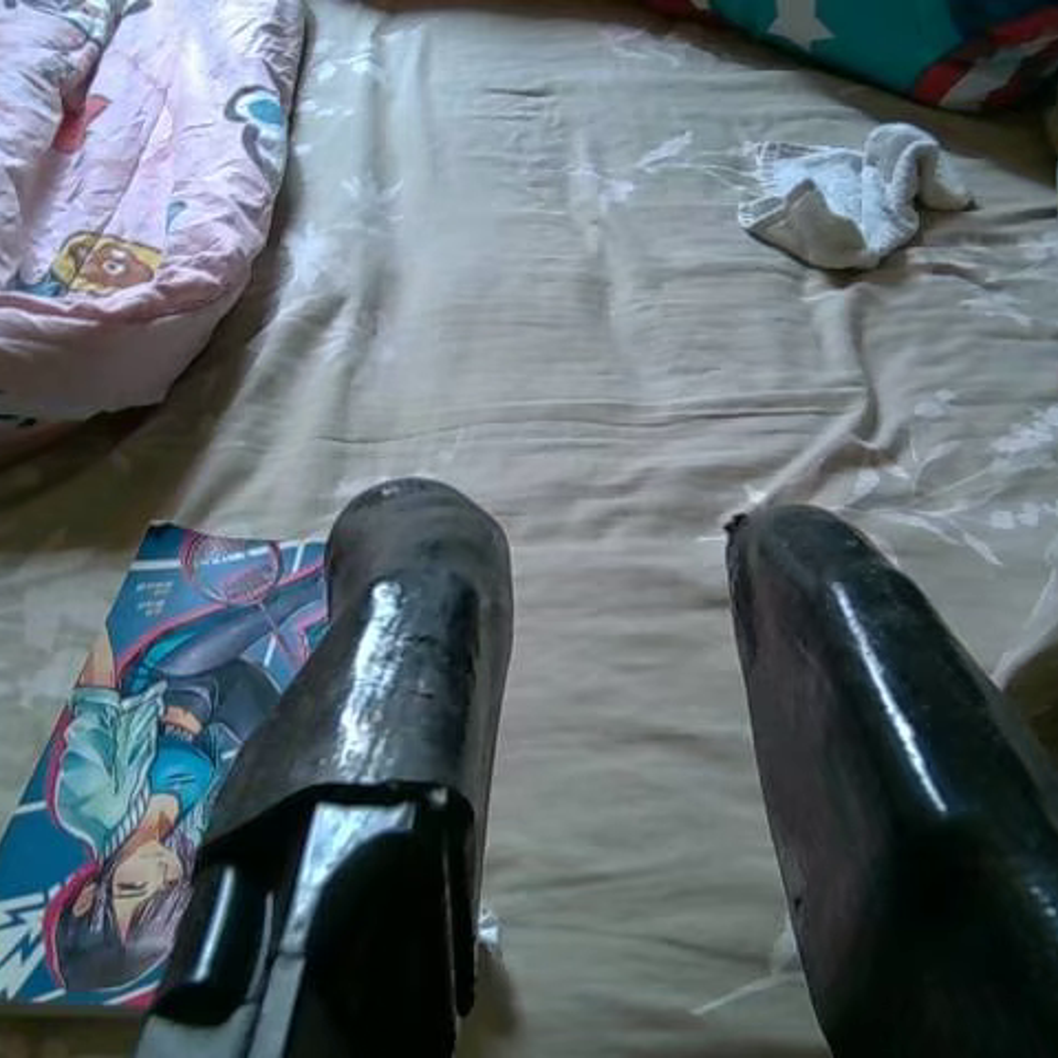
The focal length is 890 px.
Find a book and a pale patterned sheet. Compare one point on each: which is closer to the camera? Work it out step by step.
Book: pixel (65, 931), depth ≈ 31.1 cm
Pale patterned sheet: pixel (512, 298), depth ≈ 59.5 cm
Depths: 31.1 < 59.5
Closer to the camera: book
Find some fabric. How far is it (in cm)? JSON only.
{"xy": [834, 208], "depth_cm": 63.3}
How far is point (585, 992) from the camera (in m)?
0.32
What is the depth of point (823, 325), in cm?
59.2
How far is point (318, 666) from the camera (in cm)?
6.7
